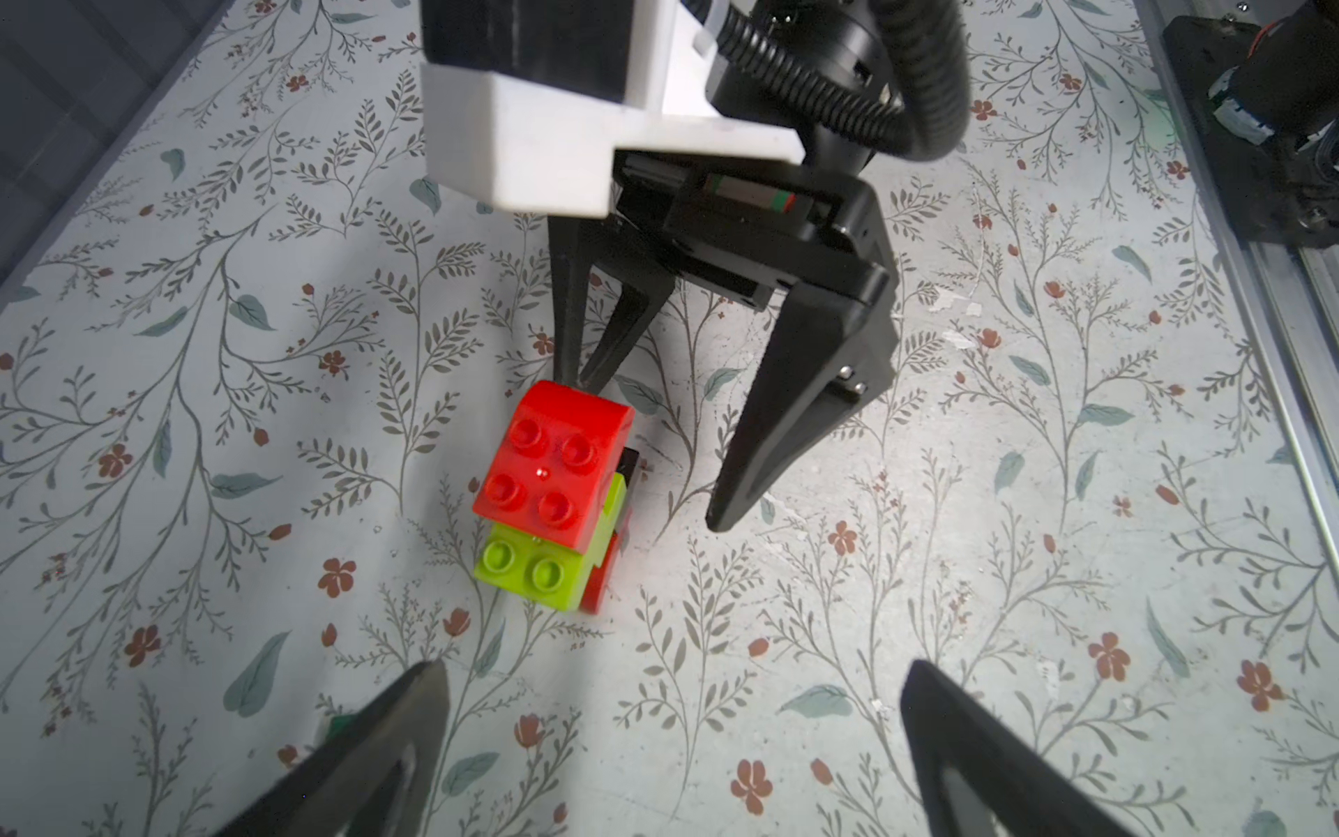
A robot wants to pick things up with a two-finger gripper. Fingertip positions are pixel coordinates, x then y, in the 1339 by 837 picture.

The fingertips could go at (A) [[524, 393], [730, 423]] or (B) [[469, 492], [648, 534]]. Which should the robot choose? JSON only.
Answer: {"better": "B", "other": "blocked"}

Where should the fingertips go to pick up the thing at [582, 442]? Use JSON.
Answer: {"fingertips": [[455, 585], [666, 432]]}

